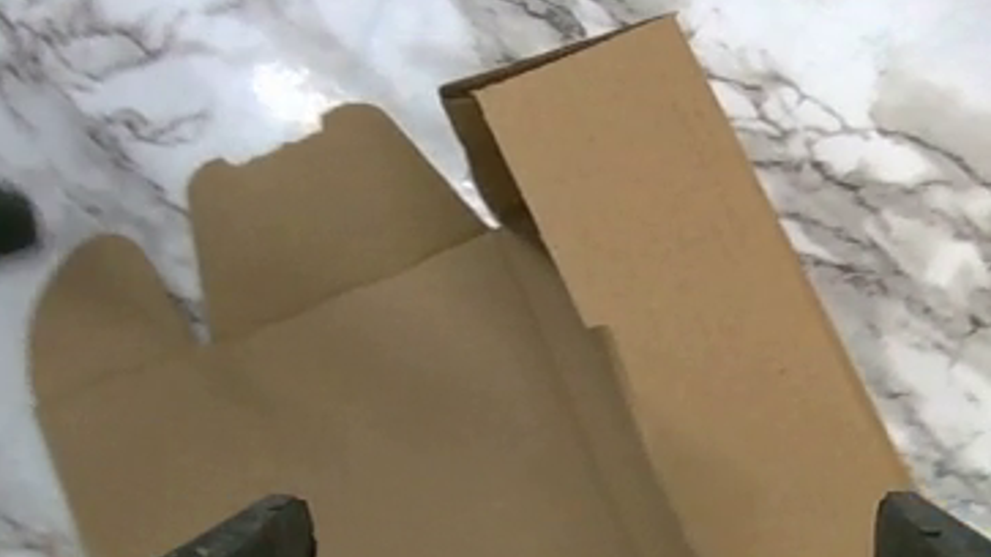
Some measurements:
<question>How far from the tips of my gripper is the cardboard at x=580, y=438?</question>
<answer>15.8 cm</answer>
